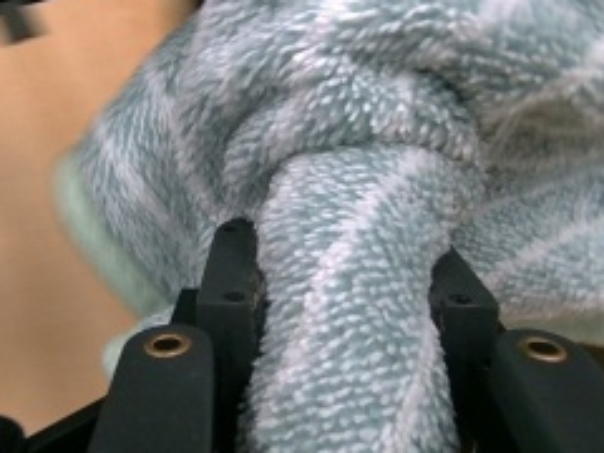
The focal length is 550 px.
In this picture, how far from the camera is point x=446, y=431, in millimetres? 72
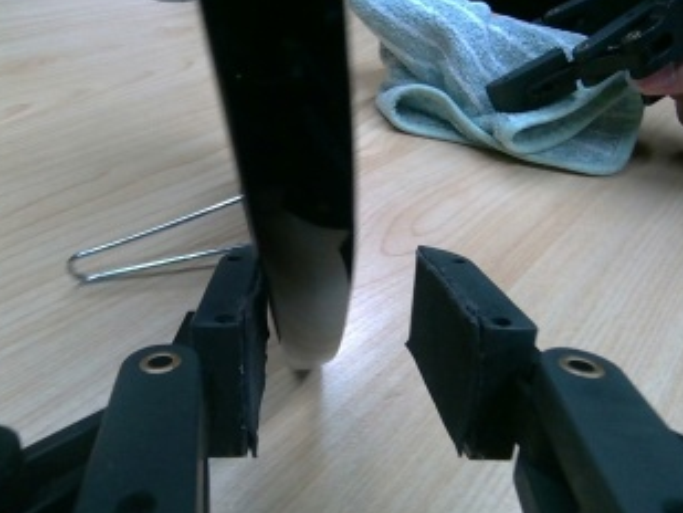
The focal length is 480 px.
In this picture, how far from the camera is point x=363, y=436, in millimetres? 144
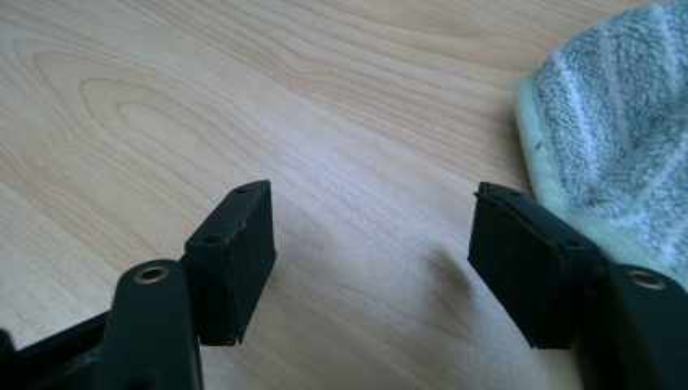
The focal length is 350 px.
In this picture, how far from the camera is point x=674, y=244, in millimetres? 90
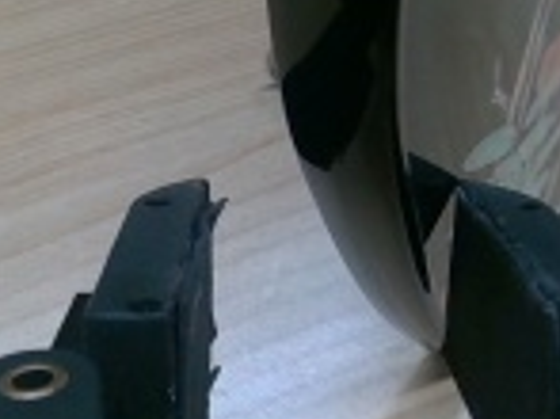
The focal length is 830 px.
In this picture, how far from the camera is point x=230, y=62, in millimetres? 225
